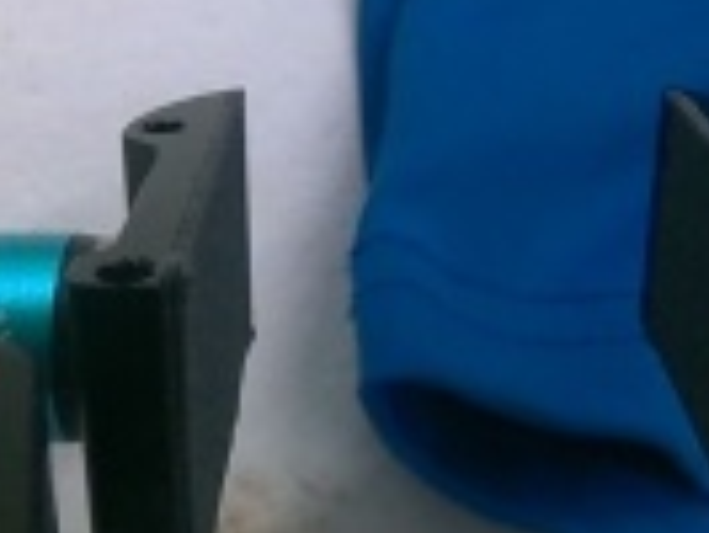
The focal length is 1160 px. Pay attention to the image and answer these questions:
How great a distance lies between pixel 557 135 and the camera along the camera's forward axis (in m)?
0.160

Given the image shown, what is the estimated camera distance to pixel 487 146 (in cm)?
15.5

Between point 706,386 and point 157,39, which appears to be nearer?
point 706,386

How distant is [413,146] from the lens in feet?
0.496

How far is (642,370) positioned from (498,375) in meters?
0.020

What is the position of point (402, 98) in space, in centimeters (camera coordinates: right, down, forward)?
(0.6, -2.3, 15.4)

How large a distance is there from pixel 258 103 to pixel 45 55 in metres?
0.027

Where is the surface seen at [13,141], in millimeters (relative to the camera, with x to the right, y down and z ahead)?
(-40, -15, 134)

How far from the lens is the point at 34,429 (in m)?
0.066

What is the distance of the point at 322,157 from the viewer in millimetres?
147

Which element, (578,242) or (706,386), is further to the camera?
(578,242)

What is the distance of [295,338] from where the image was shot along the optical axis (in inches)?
5.30

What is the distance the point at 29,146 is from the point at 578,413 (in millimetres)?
72

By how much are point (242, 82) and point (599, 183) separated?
0.051 m

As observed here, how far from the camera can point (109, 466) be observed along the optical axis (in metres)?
0.079

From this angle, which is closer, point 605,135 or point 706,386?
point 706,386

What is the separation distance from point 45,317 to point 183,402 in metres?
0.011

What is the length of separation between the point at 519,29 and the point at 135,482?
10.6cm

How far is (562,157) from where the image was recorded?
0.158 metres

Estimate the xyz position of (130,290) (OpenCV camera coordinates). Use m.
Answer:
(-0.014, 0.001, 0.075)

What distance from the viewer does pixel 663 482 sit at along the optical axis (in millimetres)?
141
